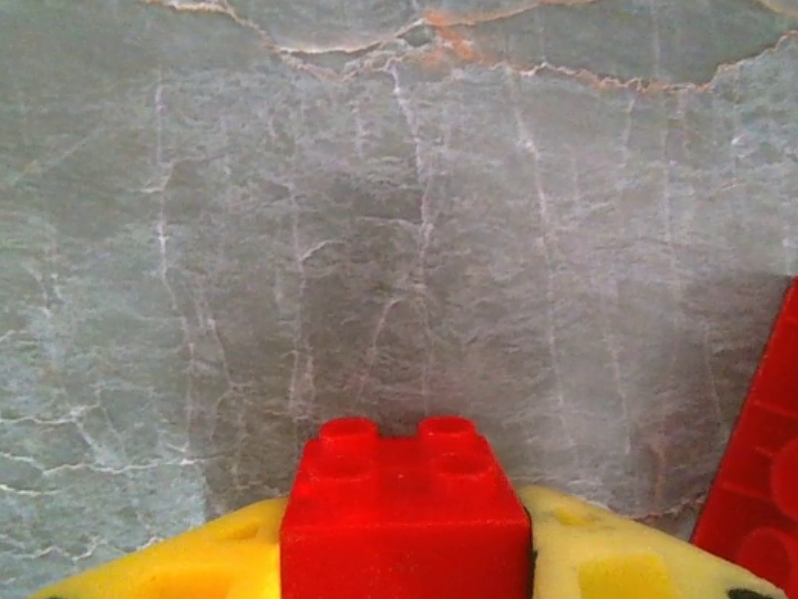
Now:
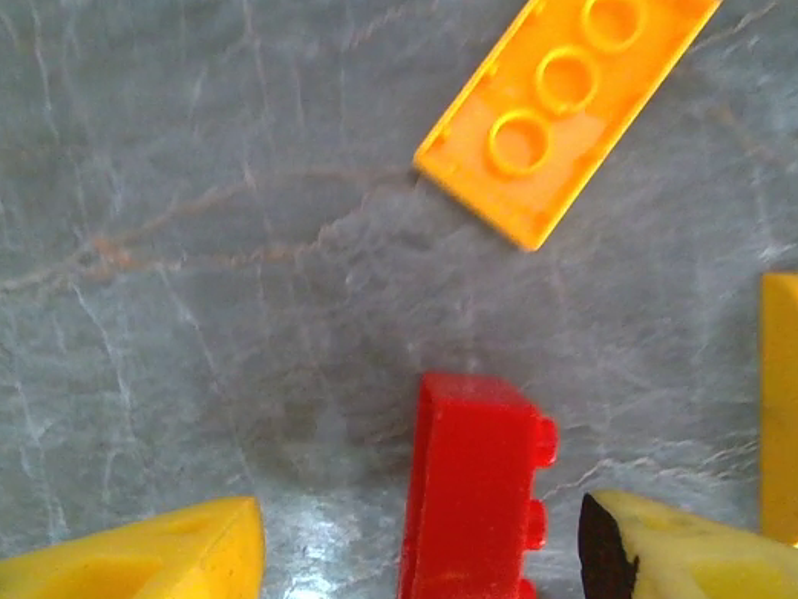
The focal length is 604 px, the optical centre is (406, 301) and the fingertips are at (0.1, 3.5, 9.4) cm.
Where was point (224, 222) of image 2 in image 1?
[603, 30]
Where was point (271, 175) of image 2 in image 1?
out of view
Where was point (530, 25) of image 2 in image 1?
out of view
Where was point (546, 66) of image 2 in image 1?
out of view
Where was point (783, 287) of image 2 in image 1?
out of view
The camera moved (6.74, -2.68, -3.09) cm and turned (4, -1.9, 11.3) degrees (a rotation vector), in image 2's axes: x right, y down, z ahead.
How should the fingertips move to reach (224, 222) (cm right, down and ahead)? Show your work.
Same point in image 1: (603, 30)
Lens distortion: small
Corrected for the turn = (603, 30) rotated by (-4, 1.9, -11.3) degrees = (567, 42)
Disparity in x = 567 − 224 = 343 px
Pixels from centre = 567 − 406 = 161 px
Depth = (focal length × move right − pixels from centre × move ahead) ÷ disparity = (604 × 6.74 − 161 × (-3.09)) ÷ 343 = (4070.96 − (-497.49)) ÷ 343 = 4568.45 ÷ 343 = 13.3 cm
Right of the camera = (x − centre x) × depth ÷ focal length = (224 − 406) × 13.3 ÷ 604 = -4.0 cm
Down from the camera = (y − centre y) × depth ÷ focal length = (222 − 301) × 13.3 ÷ 604 = -1.7 cm
From the fingertips = (right, down, depth) − fingertips = (-4.0, -1.7, 13.3) − (0.1, 3.5, 9.4) = (-4.1, -5.2, 3.9) cm
Between the fingers? no
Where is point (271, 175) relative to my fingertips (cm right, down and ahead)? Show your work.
Same point in image 1: out of view, so can't triangulate
Depth ≈ 13.3 cm
Right of the camera = (x − centre x) × depth ÷ focal length = (271 − 406) × 13.3 ÷ 604 = -3.0 cm
Down from the camera = (y − centre y) × depth ÷ focal length = (175 − 301) × 13.3 ÷ 604 = -2.8 cm
From the fingertips = (right, down, depth) − fingertips = (-3.0, -2.8, 13.3) − (0.1, 3.5, 9.4) = (-3.1, -6.3, 3.9) cm
Between the fingers? no
